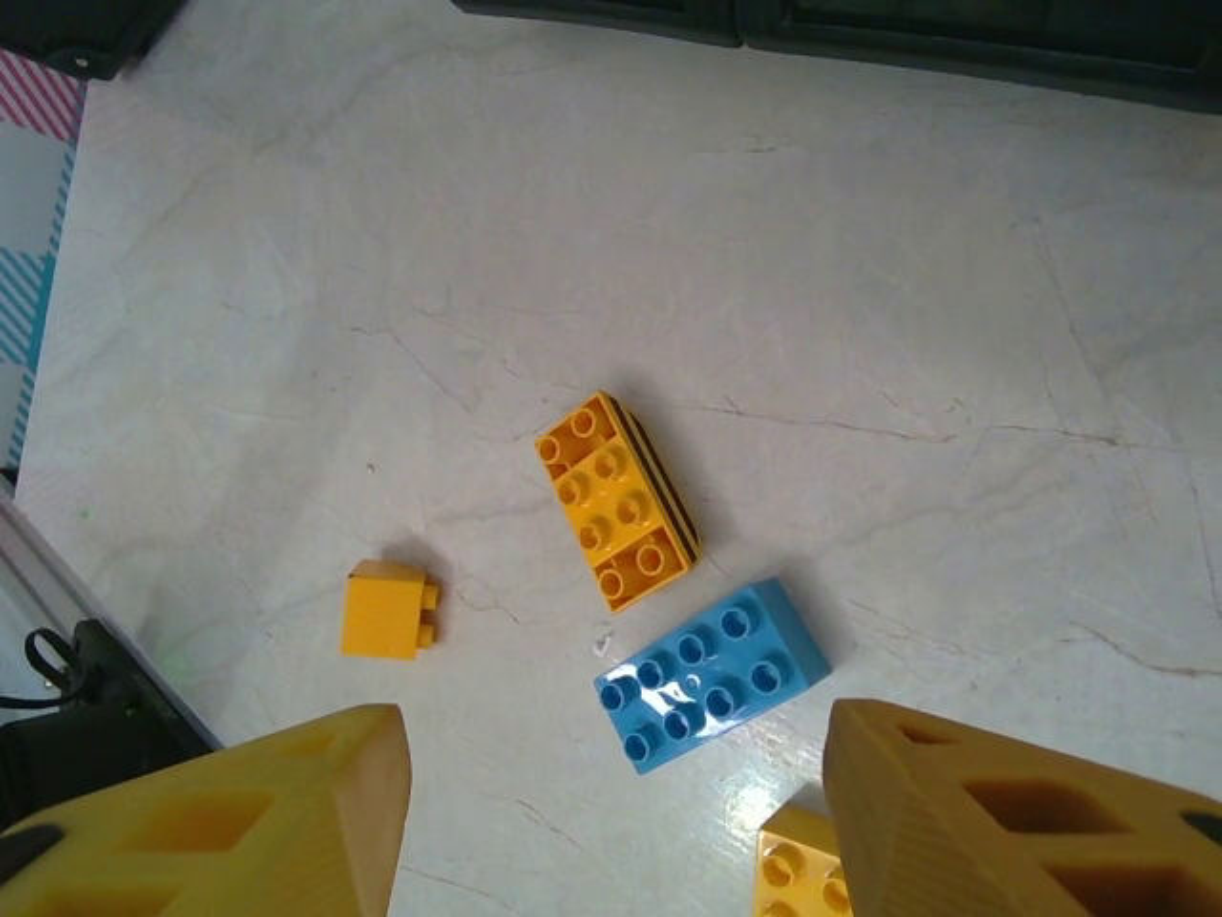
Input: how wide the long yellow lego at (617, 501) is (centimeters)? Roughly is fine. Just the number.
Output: 4
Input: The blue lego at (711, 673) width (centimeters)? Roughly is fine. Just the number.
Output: 3
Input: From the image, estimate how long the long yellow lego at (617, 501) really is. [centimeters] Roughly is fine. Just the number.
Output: 6
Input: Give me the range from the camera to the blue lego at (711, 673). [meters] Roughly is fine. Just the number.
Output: 0.21
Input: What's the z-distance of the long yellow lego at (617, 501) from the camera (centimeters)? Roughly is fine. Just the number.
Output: 23
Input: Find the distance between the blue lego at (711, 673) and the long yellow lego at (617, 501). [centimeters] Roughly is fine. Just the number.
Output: 6
